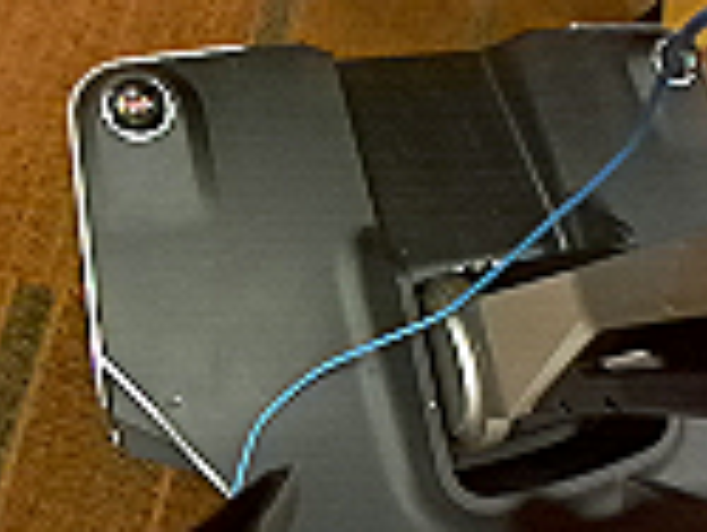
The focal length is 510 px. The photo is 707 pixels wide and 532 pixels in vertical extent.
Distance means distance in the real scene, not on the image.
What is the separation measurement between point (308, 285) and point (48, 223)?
436mm

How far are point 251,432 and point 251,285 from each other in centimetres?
10.8

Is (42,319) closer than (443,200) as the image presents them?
No

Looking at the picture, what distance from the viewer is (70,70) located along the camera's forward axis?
0.69m

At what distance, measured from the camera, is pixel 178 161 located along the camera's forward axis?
41.3 cm

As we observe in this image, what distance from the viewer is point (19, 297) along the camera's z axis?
63.6cm

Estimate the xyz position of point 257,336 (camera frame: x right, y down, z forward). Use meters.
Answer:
(-0.072, 0.053, 0.388)

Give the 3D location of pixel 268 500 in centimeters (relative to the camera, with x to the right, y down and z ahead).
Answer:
(-1.8, 4.9, 10.8)

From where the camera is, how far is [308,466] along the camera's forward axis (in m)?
0.36

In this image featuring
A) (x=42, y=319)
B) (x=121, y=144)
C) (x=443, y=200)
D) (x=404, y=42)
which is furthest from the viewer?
(x=404, y=42)

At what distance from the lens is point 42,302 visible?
0.64 meters

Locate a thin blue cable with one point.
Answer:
(528, 240)

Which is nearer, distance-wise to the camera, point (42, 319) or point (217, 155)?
point (217, 155)

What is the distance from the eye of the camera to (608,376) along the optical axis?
295 millimetres

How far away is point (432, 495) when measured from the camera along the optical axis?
0.36 m

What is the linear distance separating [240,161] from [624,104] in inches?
15.26

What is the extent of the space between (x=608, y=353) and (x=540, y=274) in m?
0.12

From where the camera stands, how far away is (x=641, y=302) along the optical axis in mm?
263
